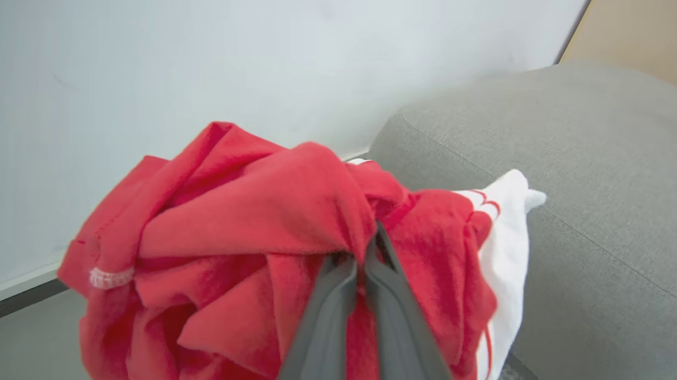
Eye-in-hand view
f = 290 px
[INFO] camera depth of the surface at <72, 310> (centimetres): 53.5
[INFO] the surface at <193, 130> observed depth (centimetres): 55.1
[INFO] measured depth of the surface at <187, 73> (centimetres): 49.3
[INFO] deeper of the surface at <169, 86> and the surface at <327, 81>: surface at <327, 81>
[INFO] camera depth of the surface at <266, 76> (centimetres): 57.8
[INFO] the surface at <542, 36> depth value (centimetres): 116.6
[INFO] the surface at <327, 81>–the surface at <187, 73> distance (centimetres): 29.3
